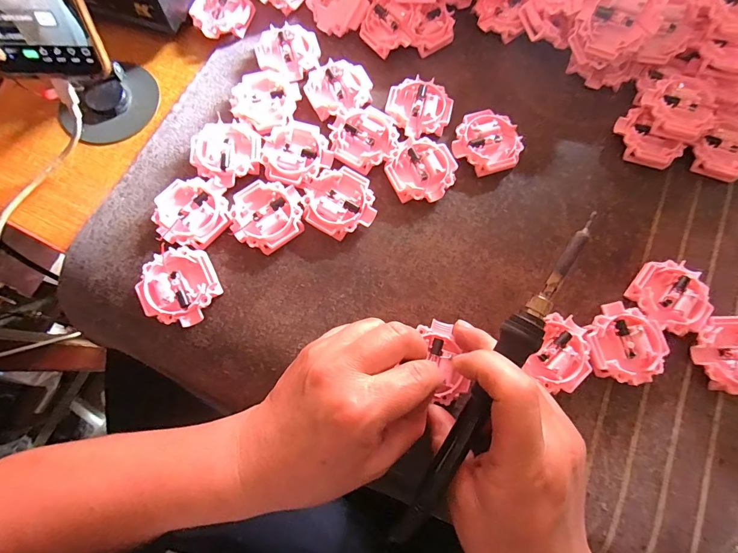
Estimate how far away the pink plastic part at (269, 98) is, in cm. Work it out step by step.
Opposite edges: (239, 82), (291, 117)
Physical size ~ 5.2 cm
Apparent size = sqrt((291 - 239)**2 + (117 - 82)**2) = 63 px
Focal length ~ 370 px
Distance from the camera = focal length * physical size / apparent size = 370 * 5.2 / 63 = 30.5 cm
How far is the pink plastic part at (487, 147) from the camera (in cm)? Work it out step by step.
Opposite edges: (450, 145), (524, 145)
Physical size ~ 5.9 cm
Apparent size = 524 - 450 = 74 px
Distance from the camera = focal length * physical size / apparent size = 370 * 5.9 / 74 = 29.5 cm
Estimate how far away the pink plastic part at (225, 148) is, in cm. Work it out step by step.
Opposite edges: (189, 154), (260, 154)
Physical size ~ 5.6 cm
Apparent size = 260 - 189 = 71 px
Distance from the camera = focal length * physical size / apparent size = 370 * 5.6 / 71 = 29.2 cm
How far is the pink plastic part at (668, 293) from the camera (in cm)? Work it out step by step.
Opposite edges: (640, 270), (708, 319)
Physical size ~ 6.2 cm
Apparent size = sqrt((708 - 640)**2 + (319 - 270)**2) = 84 px
Distance from the camera = focal length * physical size / apparent size = 370 * 6.2 / 84 = 27.3 cm
